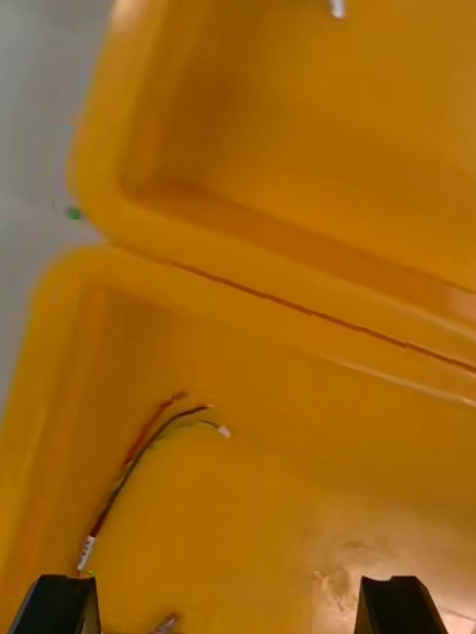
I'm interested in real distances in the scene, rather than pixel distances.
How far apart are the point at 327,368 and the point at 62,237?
5.63 inches

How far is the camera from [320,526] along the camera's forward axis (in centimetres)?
31.5

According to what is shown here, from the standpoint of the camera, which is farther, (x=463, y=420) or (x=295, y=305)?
(x=463, y=420)

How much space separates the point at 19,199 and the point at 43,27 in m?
0.08

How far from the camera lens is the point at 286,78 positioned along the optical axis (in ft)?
0.81

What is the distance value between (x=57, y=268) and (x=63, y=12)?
11.9 cm

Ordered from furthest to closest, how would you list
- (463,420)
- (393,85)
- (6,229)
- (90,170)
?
(463,420), (6,229), (393,85), (90,170)

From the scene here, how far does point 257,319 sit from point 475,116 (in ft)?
0.45

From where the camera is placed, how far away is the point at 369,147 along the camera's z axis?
0.26 metres

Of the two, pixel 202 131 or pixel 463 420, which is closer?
pixel 202 131

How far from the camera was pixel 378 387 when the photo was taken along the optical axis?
29.1 centimetres

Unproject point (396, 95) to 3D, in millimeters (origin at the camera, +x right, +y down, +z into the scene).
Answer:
(69, -96, 250)

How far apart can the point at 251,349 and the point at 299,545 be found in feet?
0.39

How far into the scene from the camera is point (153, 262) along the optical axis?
20.7 centimetres

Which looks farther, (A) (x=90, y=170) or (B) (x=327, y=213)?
(B) (x=327, y=213)

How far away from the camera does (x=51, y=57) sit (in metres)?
0.25

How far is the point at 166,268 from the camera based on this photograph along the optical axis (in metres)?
0.21

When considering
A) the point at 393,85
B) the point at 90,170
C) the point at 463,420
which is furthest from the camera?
the point at 463,420

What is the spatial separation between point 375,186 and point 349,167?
0.01m

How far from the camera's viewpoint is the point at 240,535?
316 millimetres

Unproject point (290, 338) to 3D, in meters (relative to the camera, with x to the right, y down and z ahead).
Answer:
(0.019, 0.008, 0.215)

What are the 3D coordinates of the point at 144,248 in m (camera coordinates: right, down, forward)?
(-0.033, -0.025, 0.206)

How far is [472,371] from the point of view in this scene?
8.65 inches
